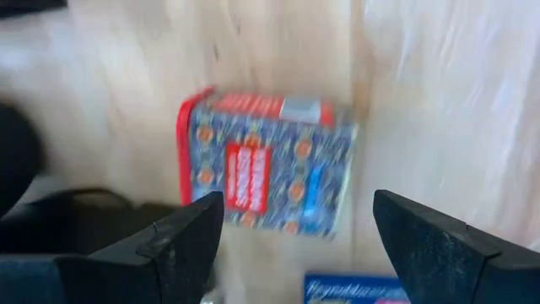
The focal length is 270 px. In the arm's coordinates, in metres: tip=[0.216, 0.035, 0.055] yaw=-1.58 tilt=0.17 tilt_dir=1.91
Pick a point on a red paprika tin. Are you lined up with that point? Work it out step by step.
Red paprika tin: pixel (266, 163)
Going straight down, the gripper lands at: (300, 179)
Error right in the image: about -0.016 m
Error up in the image: about 0.007 m
Image right, in the arm's axes = (cos(yaw), sin(yaw)) = (cos(-1.58), sin(-1.58)) = (-0.009, -1.000)
Image up, in the arm's axes = (-sin(yaw), cos(yaw)) = (1.000, -0.009)
Move = error right * image right + error up * image up = -0.016 * (-0.009, -1.000) + 0.007 * (1.000, -0.009) = (0.007, 0.016) m
Goal = tip + move = (0.216, 0.035) + (0.007, 0.016) = (0.223, 0.051) m
Distance to move = sqrt(0.007^2 + 0.016^2) = 0.017 m
Lined up (within 0.02 m)? 0.017 < 0.02, so yes
